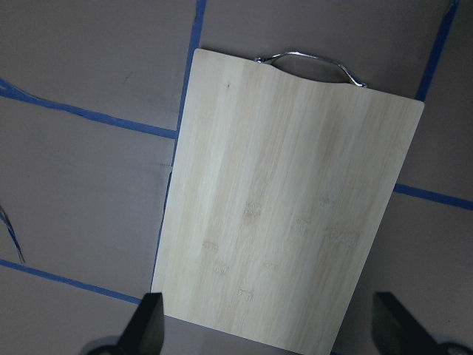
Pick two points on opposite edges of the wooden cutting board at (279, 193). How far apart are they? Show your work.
Actual size: about 32.2 cm
Edge pixels: (244, 336), (308, 80)
Apparent size = sqrt((308 - 244)^2 + (336 - 80)^2) = 264 px
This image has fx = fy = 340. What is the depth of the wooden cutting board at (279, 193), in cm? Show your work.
Distance = focal length * actual size / apparent size = 340 * 32.2 / 264 = 41.5 cm
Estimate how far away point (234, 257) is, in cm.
41.4
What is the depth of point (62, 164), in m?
0.426
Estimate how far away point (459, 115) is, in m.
0.353
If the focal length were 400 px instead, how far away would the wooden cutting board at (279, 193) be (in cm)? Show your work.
Distance = focal length * actual size / apparent size = 400 * 32.2 / 264 = 48.8 cm
